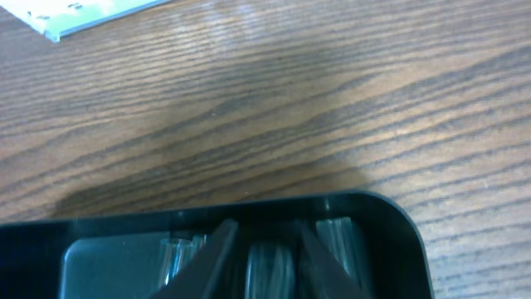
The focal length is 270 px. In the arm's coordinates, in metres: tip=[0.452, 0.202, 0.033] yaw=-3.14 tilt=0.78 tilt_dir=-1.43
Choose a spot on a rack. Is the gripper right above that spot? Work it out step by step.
Rack: at (75, 17)
Spot straight below the gripper: (275, 234)
Offset right in the picture ≈ -0.138 m
Offset up in the picture ≈ 0.137 m
Picture right, in the arm's axes = (cos(yaw), sin(yaw)) = (cos(-3.14), sin(-3.14)) = (-1.000, -0.002)
Picture up, in the arm's axes = (-sin(yaw), cos(yaw)) = (0.002, -1.000)
Move = offset right * picture right + offset up * picture up = -0.138 * (-1.000, -0.002) + 0.137 * (0.002, -1.000) = (0.138, -0.137) m
Goal = tip + move = (0.452, 0.202) + (0.138, -0.137) = (0.590, 0.065) m
Distance to move = sqrt(0.138^2 + (-0.137)^2) = 0.194 m
Lined up (within 0.02 m)? 0.194 >= 0.02, so no
